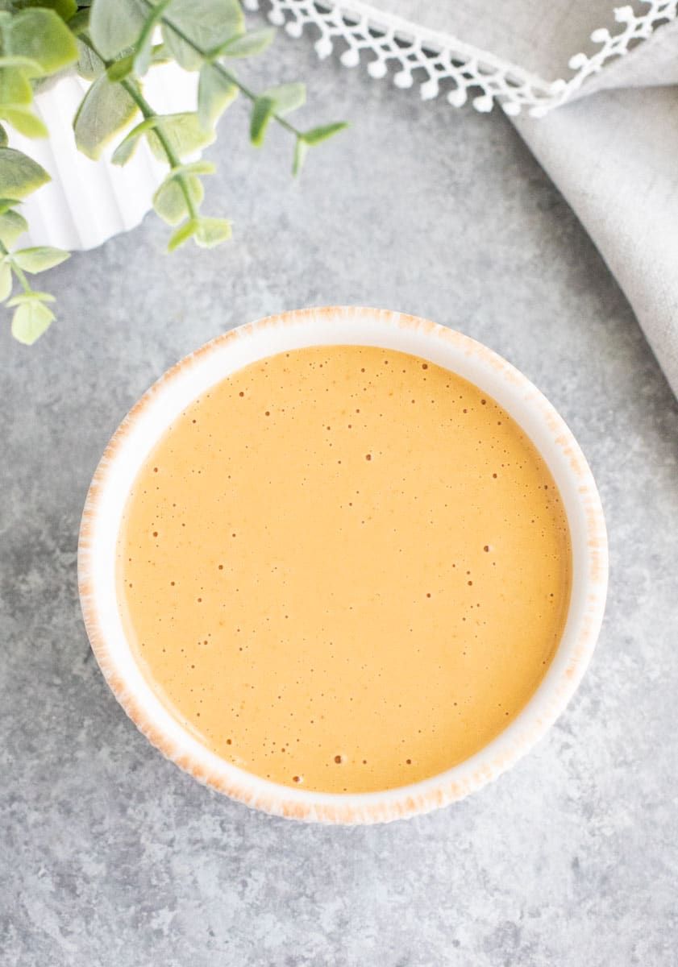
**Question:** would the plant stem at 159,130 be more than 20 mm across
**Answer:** Yes.

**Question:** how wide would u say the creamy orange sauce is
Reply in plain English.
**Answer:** To fit around the creamy orange sauce, the fingers should spread 116 mm.

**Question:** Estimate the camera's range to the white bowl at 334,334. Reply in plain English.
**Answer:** The white bowl at 334,334 appears at a camera distance of 400 mm.

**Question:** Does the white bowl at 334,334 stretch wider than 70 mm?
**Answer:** Yes.

